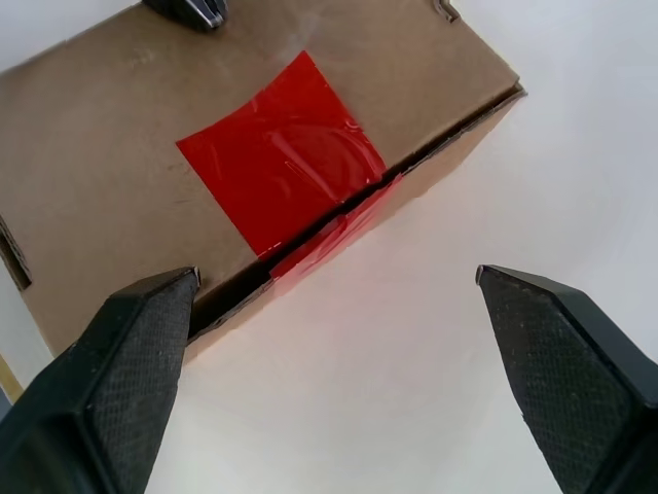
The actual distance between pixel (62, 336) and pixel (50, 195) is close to 0.04 metres.
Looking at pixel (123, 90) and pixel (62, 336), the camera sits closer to pixel (62, 336).
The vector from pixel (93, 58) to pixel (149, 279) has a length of 0.08 metres.
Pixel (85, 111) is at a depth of 0.11 metres.
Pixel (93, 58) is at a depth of 0.12 metres.
